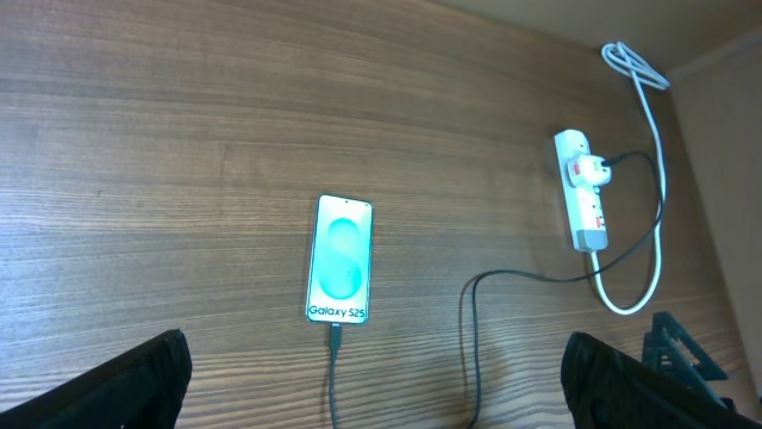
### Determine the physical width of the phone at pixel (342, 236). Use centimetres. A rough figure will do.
Around 7 cm.

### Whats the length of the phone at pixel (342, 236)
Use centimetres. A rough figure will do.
Around 14 cm.

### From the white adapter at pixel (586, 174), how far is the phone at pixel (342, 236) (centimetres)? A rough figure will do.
Around 40 cm.

